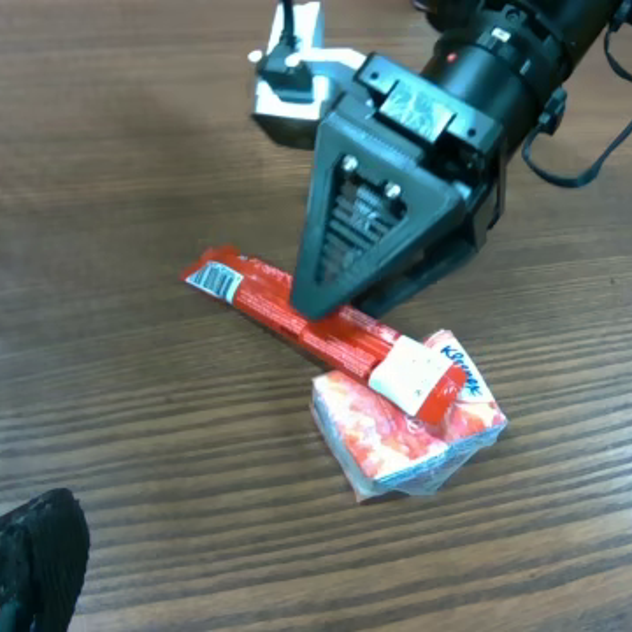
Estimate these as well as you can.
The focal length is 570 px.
Q1. left/right distance from the fingertips to the red-and-white packet at (364, 348)
Roughly is fine. Reply in plain English.
A1. Should be 8 millimetres to the left.

Q2. What distance along the pointing axis separates the jaws from the red-and-white packet at (364, 348)? Roughly is fine. Reply in plain English.
A2. Around 152 millimetres forward.

